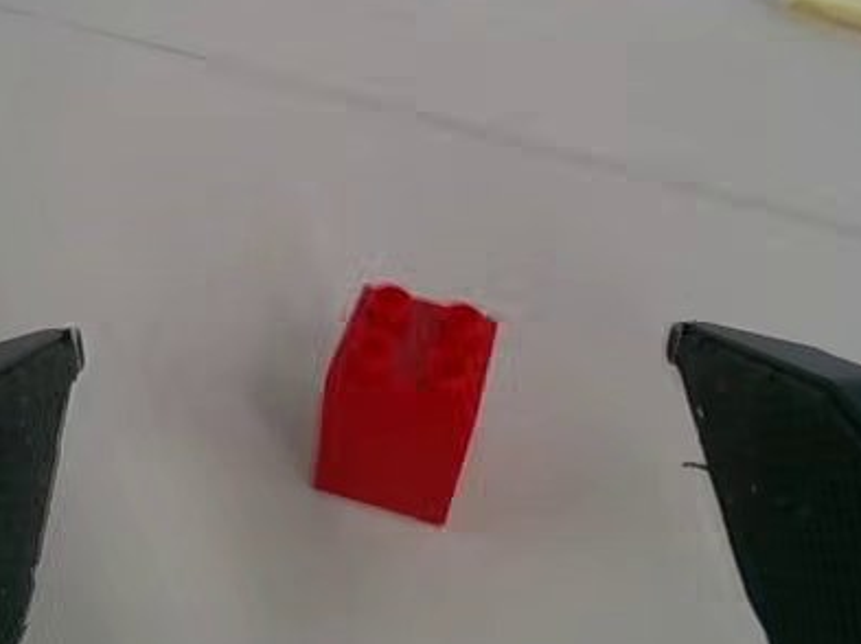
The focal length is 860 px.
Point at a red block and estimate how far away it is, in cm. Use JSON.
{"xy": [406, 401], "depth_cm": 16.2}
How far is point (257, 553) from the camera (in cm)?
17.0
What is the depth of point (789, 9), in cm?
43.5
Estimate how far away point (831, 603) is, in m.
0.071
